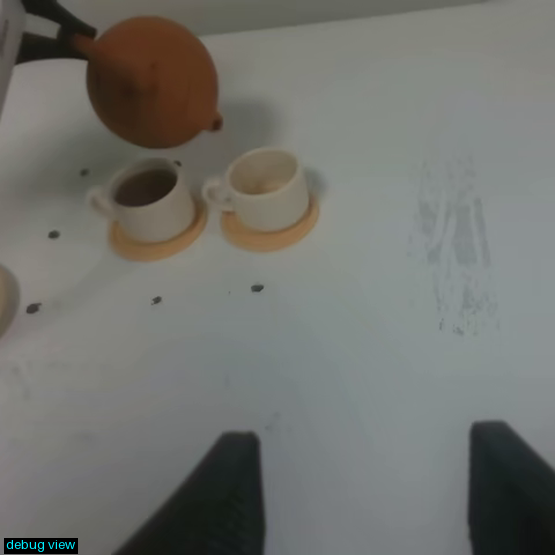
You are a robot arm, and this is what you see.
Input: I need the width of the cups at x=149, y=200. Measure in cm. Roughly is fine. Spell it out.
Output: Six centimetres
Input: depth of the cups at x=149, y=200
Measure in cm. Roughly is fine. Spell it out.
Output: Fifty-two centimetres
